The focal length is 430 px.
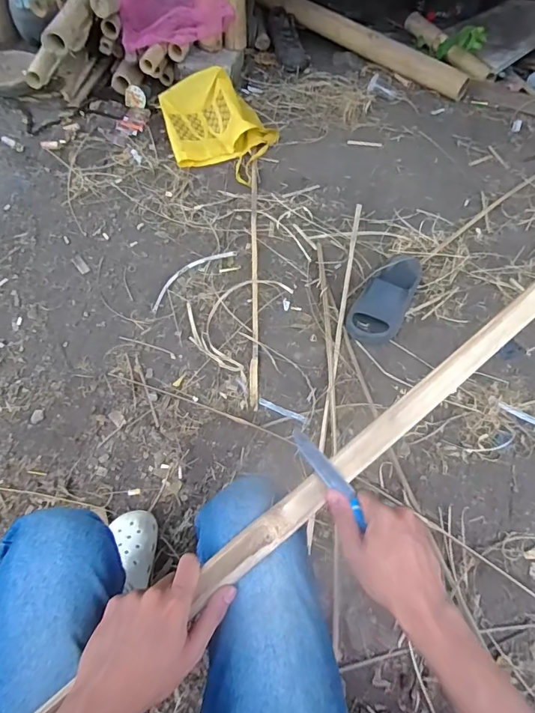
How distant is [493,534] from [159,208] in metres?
1.177

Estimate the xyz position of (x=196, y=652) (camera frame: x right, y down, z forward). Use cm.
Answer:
(-6.0, 25.0, 36.3)

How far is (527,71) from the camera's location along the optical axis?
1.557 m

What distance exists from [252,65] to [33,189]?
94.3 cm

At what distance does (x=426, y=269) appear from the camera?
3.781ft

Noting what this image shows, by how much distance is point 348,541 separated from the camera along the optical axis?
403mm

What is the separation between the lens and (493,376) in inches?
41.07

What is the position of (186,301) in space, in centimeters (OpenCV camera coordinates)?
(-20.9, -14.3, 111.7)

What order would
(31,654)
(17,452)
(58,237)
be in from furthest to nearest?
1. (58,237)
2. (17,452)
3. (31,654)

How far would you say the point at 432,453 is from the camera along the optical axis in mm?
944

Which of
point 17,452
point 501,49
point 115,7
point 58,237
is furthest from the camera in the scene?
point 501,49

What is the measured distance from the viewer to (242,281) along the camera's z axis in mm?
1155

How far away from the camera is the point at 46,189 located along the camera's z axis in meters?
1.301

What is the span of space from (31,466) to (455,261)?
1140mm

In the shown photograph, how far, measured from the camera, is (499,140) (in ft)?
4.580

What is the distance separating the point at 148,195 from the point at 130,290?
351 mm

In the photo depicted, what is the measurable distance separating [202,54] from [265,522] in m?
1.633

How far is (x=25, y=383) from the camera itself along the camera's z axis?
0.991 m

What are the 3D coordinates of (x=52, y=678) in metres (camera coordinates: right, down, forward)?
(-0.181, 0.271, 0.361)

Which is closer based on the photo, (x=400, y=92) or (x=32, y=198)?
(x=32, y=198)

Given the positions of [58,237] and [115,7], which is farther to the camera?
[115,7]

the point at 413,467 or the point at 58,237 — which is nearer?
the point at 413,467

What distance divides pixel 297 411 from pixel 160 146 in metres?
1.000
